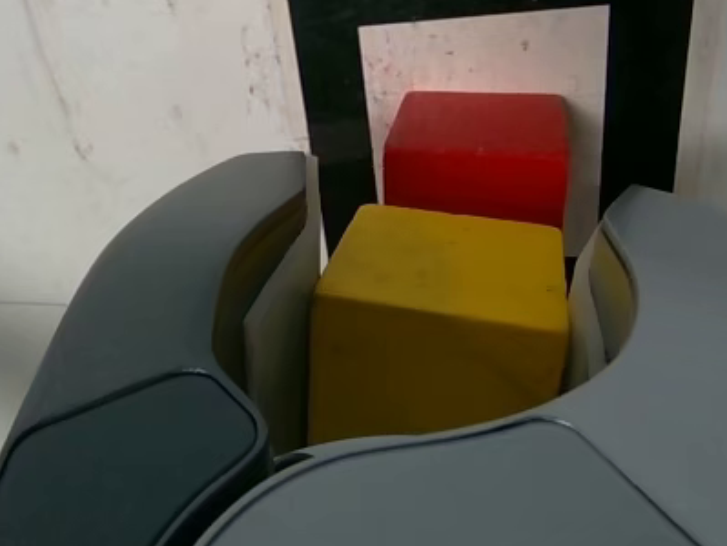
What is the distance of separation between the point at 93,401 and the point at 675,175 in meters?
0.17

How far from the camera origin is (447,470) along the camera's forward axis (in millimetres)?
63

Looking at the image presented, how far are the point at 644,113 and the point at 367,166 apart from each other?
0.243 ft

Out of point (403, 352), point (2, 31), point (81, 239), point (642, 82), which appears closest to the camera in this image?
point (403, 352)

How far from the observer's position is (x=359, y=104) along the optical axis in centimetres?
19.9

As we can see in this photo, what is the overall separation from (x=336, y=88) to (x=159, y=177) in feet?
0.22

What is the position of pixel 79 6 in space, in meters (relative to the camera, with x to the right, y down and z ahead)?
(-0.082, -0.078, 0.196)

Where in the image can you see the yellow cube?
(440, 323)

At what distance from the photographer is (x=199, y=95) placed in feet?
0.67

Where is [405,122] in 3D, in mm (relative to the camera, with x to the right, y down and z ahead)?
(10, -36, 172)

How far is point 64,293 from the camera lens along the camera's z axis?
0.26 metres

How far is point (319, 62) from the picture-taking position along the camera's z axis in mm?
194

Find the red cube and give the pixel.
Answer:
(476, 155)

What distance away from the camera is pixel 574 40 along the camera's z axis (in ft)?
0.59

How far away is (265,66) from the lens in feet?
0.65

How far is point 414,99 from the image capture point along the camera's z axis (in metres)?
0.19

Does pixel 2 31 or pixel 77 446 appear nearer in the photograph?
pixel 77 446

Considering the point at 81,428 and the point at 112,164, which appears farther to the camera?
the point at 112,164
